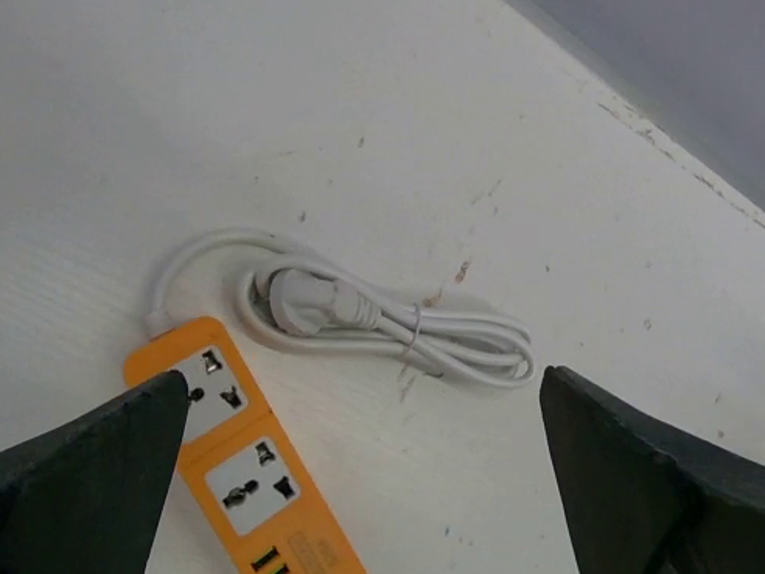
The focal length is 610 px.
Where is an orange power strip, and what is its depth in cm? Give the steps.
Pixel: (241, 467)
Edges: (203, 508), (295, 454)
Apparent size = √((295 − 203)² + (508 − 454)²) = 107 px
Physical size ≈ 4.7 cm
Depth = focal length × physical size / apparent size = 610 × 4.7 / 107 = 26.8 cm
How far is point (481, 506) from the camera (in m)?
0.36
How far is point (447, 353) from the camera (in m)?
0.34
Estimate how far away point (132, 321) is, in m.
0.30
